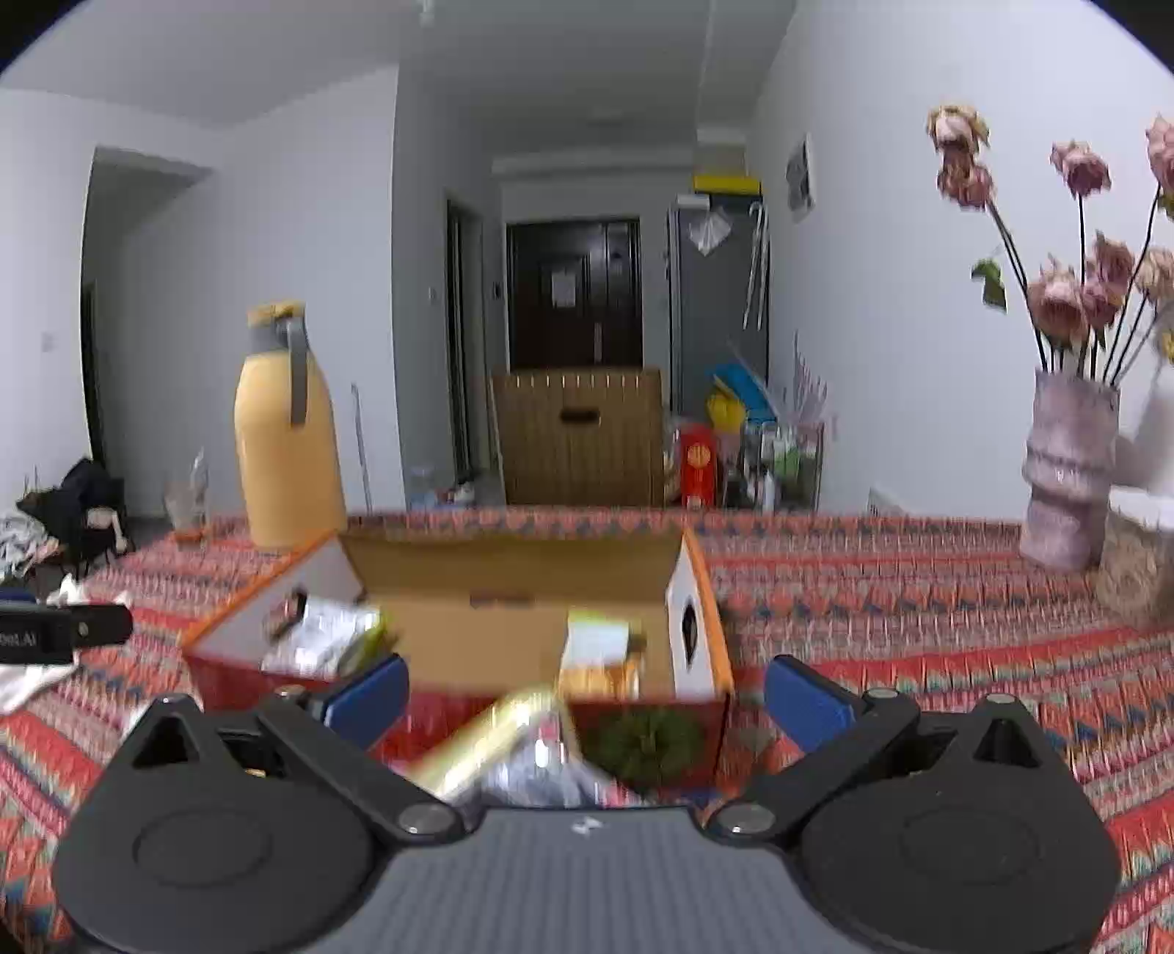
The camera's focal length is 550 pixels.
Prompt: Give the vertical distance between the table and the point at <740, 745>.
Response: roughly 0.0 cm

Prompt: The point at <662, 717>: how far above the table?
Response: roughly 5.9 cm

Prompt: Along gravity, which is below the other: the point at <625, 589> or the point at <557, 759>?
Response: the point at <625, 589>

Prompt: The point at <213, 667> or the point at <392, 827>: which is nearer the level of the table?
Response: the point at <213, 667>

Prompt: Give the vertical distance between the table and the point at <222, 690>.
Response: roughly 4.6 cm

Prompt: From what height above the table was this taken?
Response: roughly 22.5 cm

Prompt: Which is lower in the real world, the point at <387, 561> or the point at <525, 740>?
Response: the point at <387, 561>

